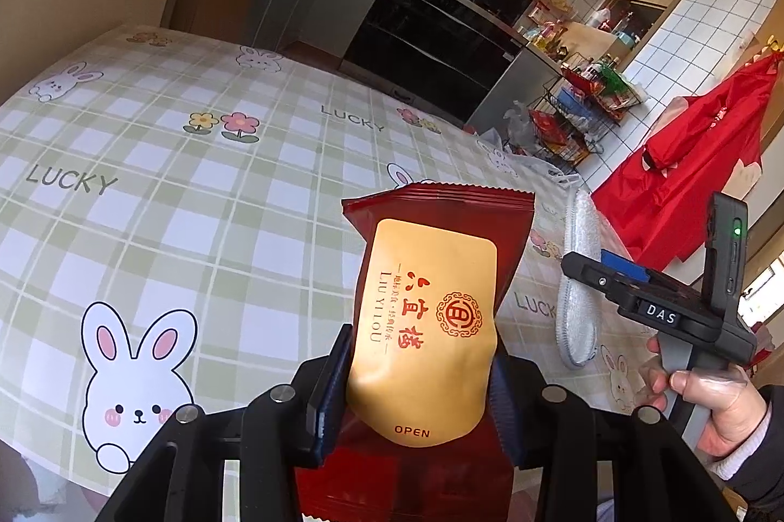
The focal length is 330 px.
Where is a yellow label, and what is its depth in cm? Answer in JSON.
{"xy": [426, 338], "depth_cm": 9.7}
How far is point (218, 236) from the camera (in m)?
0.199
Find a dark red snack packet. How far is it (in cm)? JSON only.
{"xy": [453, 489], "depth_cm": 8.2}
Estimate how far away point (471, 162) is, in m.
0.529
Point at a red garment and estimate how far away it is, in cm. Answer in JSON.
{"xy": [658, 213], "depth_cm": 83.4}
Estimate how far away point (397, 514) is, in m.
0.078
